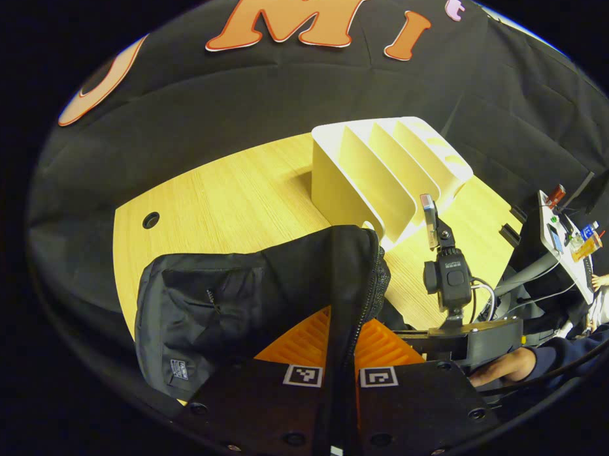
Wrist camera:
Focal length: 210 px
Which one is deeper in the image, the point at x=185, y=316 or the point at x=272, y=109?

The point at x=272, y=109 is farther.

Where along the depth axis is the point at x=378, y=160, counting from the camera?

The point at x=378, y=160 sits about 0.334 m away.

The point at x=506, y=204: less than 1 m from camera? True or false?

True.

